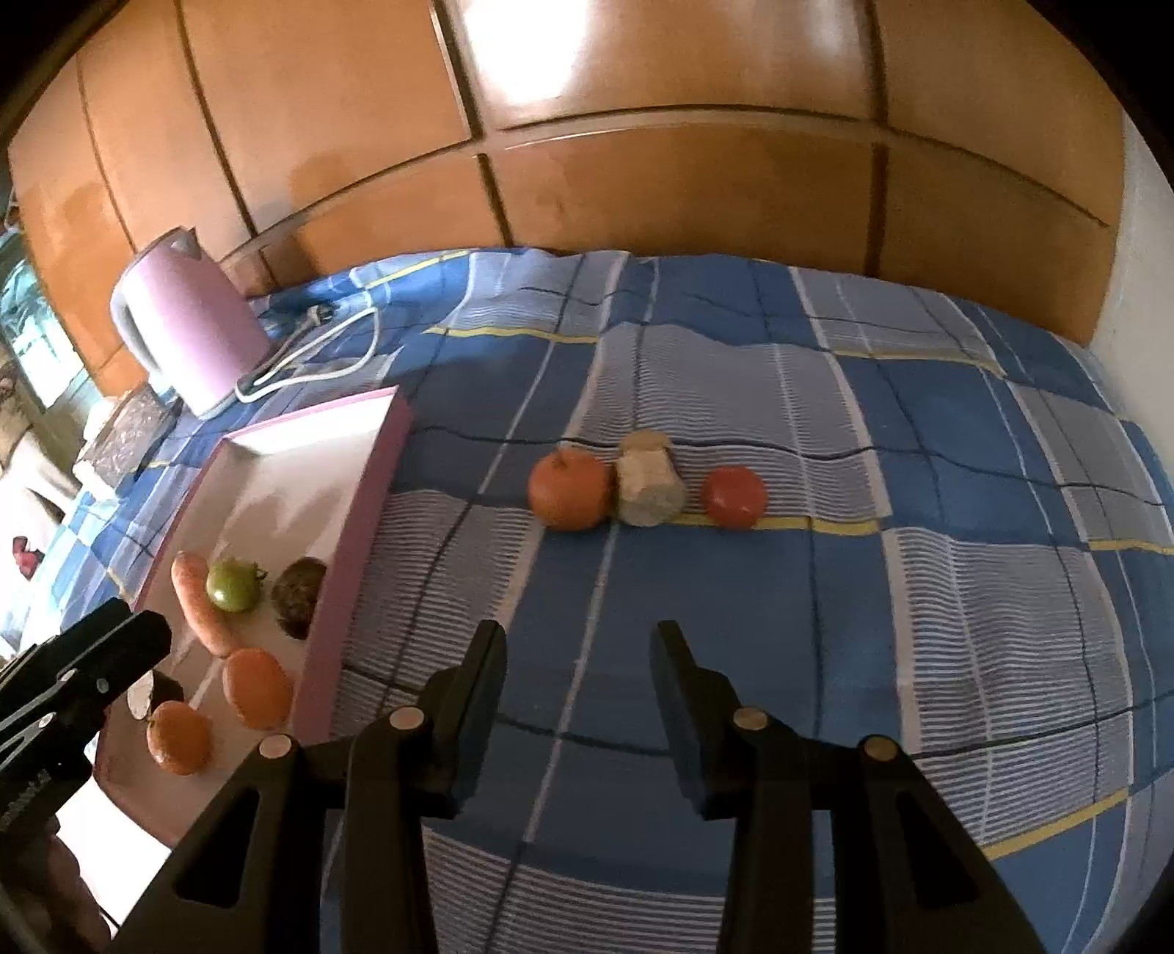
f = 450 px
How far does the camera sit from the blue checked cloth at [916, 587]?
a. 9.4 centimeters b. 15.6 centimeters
b
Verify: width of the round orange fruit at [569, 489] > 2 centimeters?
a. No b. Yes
b
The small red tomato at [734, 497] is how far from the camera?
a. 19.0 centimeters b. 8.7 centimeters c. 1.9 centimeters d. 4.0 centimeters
a
